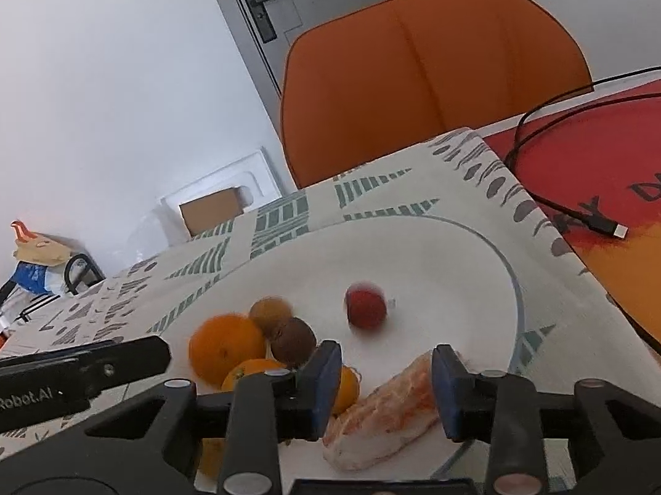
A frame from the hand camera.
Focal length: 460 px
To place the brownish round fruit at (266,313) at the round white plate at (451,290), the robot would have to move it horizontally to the right in the image.
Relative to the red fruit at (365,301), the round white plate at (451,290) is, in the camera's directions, 41 millimeters to the right, 6 millimeters up and 10 millimeters back.
